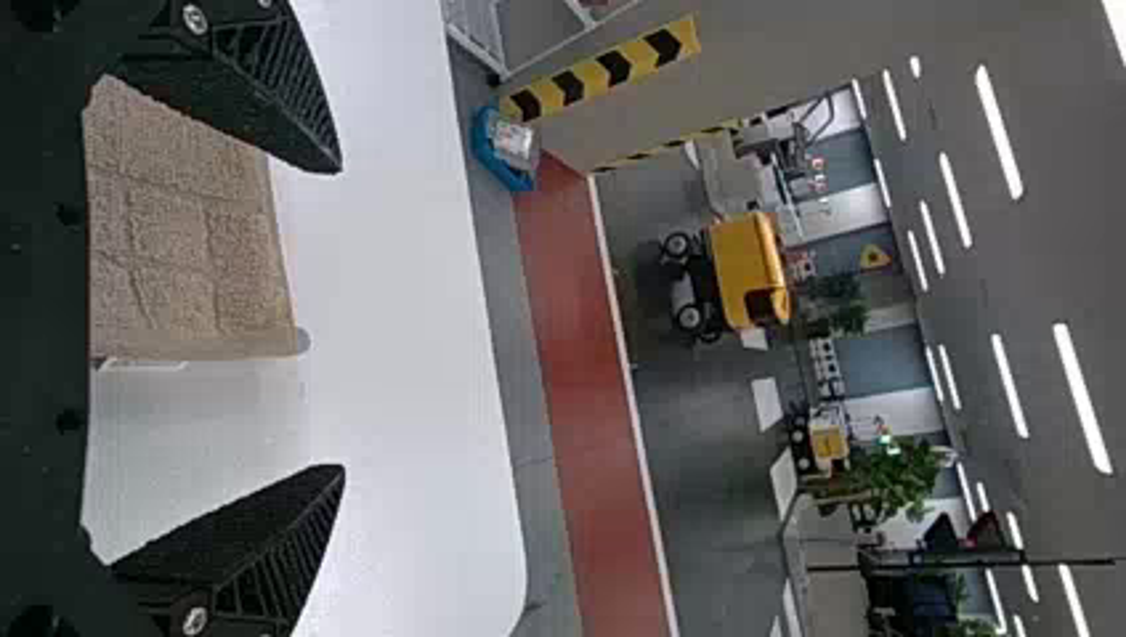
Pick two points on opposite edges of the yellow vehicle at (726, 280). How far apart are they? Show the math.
True size: about 74.5 cm
Edges: (712, 225), (739, 331)
Size in the image = sqrt((739 - 712)^2 + (331 - 225)^2) = 109 px
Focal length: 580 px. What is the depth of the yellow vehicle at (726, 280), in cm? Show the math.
Distance from the camera = focal length * true size / size in the image = 580 * 74.5 / 109 = 396.4 cm
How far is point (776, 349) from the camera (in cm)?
894.1
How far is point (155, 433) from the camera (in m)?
0.201
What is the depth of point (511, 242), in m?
2.153
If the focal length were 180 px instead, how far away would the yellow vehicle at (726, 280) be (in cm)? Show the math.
Distance from the camera = focal length * true size / size in the image = 180 * 74.5 / 109 = 123.0 cm
